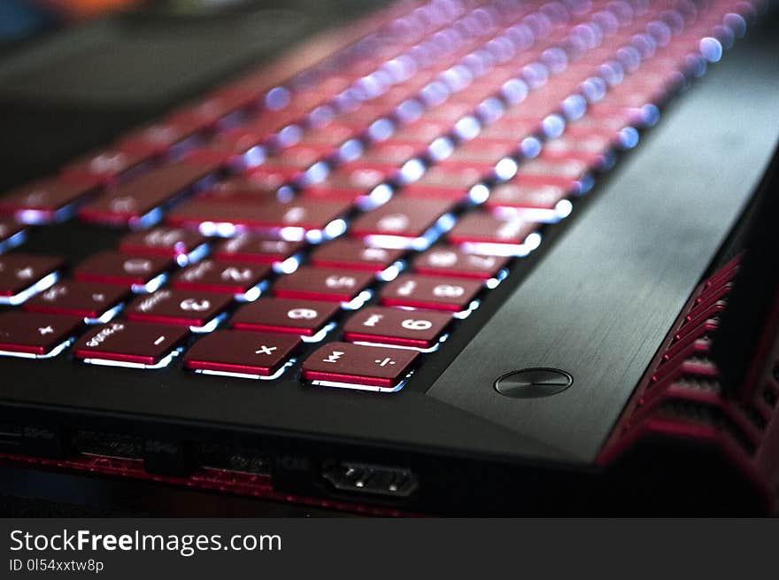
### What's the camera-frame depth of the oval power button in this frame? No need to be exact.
approximately 10 inches

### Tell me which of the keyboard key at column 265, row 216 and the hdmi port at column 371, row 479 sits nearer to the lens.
the hdmi port

